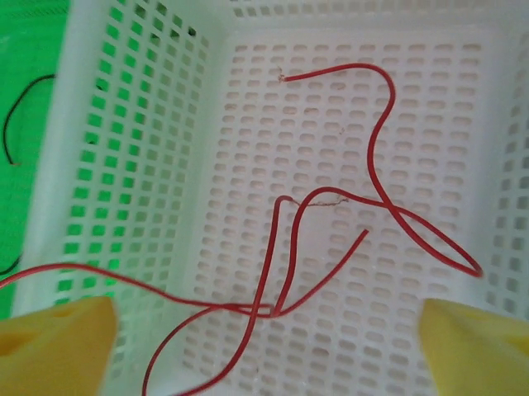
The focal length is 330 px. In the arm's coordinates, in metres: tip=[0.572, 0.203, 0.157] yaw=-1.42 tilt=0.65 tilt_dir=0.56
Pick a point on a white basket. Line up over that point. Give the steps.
White basket: at (160, 181)
Spot straight below the gripper: (322, 270)
Gap right in the picture ≈ -0.103 m
Gap up in the picture ≈ 0.059 m
Picture right, in the arm's axes = (cos(yaw), sin(yaw)) = (cos(-1.42), sin(-1.42)) = (0.150, -0.989)
Picture up, in the arm's axes = (-sin(yaw), cos(yaw)) = (0.989, 0.150)
Move = gap right × picture right + gap up × picture up = -0.103 × (0.150, -0.989) + 0.059 × (0.989, 0.150) = (0.043, 0.111) m
Goal = tip + move = (0.572, 0.203) + (0.043, 0.111) = (0.615, 0.314) m
Distance to move = √(0.043² + 0.111²) = 0.119 m
Already lined up (within 0.02 m)? 0.119 ≥ 0.02, so no
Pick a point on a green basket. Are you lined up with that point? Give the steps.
Green basket: at (31, 24)
Spot straight below the gripper: (322, 270)
Gap right in the picture ≈ -0.277 m
Gap up in the picture ≈ 0.228 m
Picture right, in the arm's axes = (cos(yaw), sin(yaw)) = (cos(-1.42), sin(-1.42)) = (0.150, -0.989)
Picture up, in the arm's axes = (-sin(yaw), cos(yaw)) = (0.989, 0.150)
Move = gap right × picture right + gap up × picture up = -0.277 × (0.150, -0.989) + 0.228 × (0.989, 0.150) = (0.184, 0.308) m
Goal = tip + move = (0.572, 0.203) + (0.184, 0.308) = (0.756, 0.511) m
Distance to move = √(0.184² + 0.308²) = 0.359 m
Lined up (within 0.02 m)? 0.359 ≥ 0.02, so no
